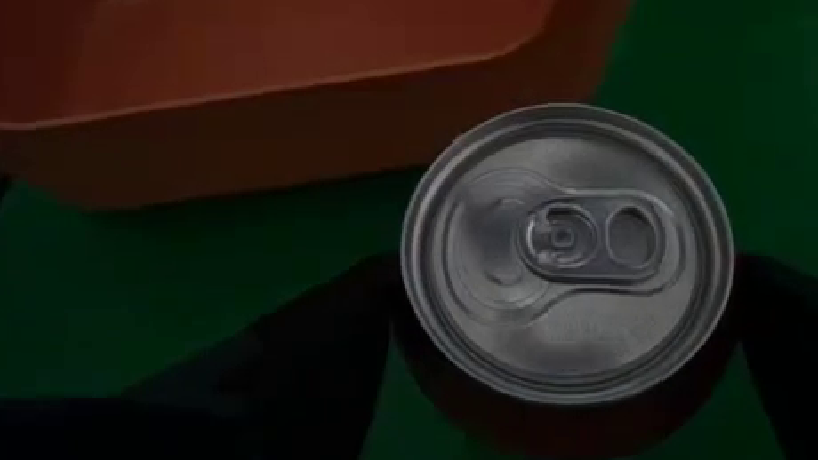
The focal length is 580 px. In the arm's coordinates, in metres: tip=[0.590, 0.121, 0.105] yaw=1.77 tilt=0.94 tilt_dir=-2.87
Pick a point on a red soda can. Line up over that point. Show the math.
Red soda can: at (566, 249)
Where the gripper would land: (549, 279)
Error right in the image ≈ 0.003 m
Error up in the image ≈ -0.001 m
Image right, in the arm's axes = (cos(yaw), sin(yaw)) = (cos(1.77), sin(1.77)) = (-0.198, 0.980)
Image up, in the arm's axes = (-sin(yaw), cos(yaw)) = (-0.980, -0.198)
Move = error right * image right + error up * image up = 0.003 * (-0.198, 0.980) + (-0.001) * (-0.980, -0.198) = (0.000, 0.003) m
New position = tip + move = (0.590, 0.121) + (0.000, 0.003) = (0.590, 0.124) m
Length of the move = sqrt(0.000^2 + 0.003^2) = 0.003 m
Lined up before the move (within 0.02 m)? 0.003 < 0.02, so yes
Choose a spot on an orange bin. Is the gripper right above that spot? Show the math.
Orange bin: at (278, 18)
Where the gripper would land: (549, 279)
Error right in the image ≈ -0.127 m
Error up in the image ≈ 0.180 m
Image right, in the arm's axes = (cos(yaw), sin(yaw)) = (cos(1.77), sin(1.77)) = (-0.198, 0.980)
Image up, in the arm's axes = (-sin(yaw), cos(yaw)) = (-0.980, -0.198)
Move = error right * image right + error up * image up = -0.127 * (-0.198, 0.980) + 0.180 * (-0.980, -0.198) = (-0.151, -0.160) m
New position = tip + move = (0.590, 0.121) + (-0.151, -0.160) = (0.439, -0.039) m
Length of the move = sqrt((-0.151)^2 + (-0.160)^2) = 0.220 m
Lined up (within 0.02 m)? 0.220 >= 0.02, so no
